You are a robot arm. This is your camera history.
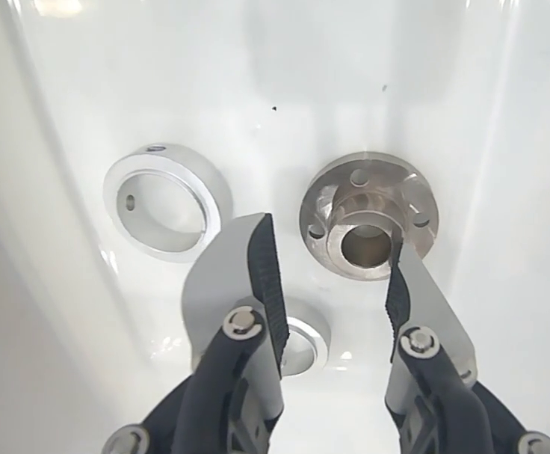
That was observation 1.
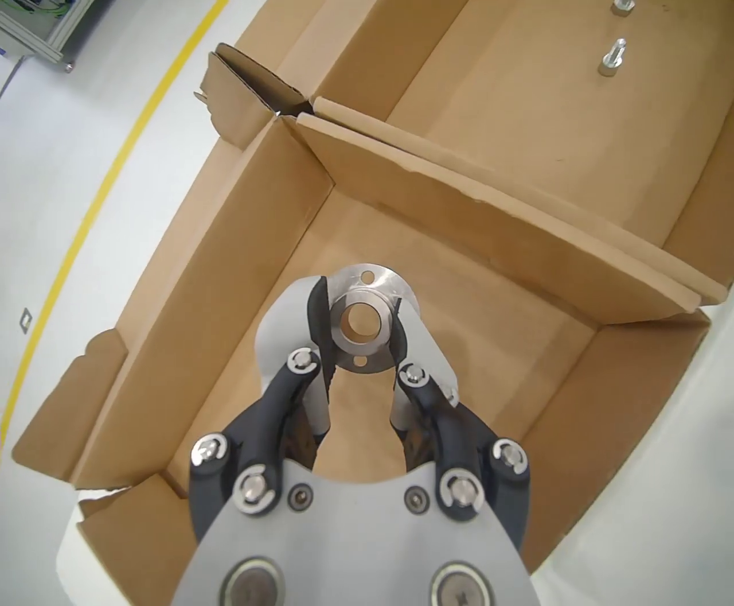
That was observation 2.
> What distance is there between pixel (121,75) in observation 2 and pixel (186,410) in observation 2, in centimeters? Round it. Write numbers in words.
Two hundred twenty centimetres
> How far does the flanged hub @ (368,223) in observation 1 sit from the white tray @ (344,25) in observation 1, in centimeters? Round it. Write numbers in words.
Seven centimetres
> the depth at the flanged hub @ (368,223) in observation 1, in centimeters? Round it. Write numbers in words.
Thirteen centimetres
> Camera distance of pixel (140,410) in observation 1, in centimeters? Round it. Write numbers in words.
Twenty-six centimetres
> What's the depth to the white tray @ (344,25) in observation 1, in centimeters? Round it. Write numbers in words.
Twelve centimetres
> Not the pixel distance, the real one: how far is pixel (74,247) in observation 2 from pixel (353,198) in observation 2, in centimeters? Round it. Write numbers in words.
One hundred ninety-two centimetres
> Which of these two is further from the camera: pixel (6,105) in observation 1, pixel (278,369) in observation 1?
Pixel (6,105) in observation 1
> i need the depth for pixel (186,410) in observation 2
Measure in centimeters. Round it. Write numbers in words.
Twenty-two centimetres
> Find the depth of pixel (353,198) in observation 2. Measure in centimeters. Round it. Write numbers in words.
Twenty-one centimetres
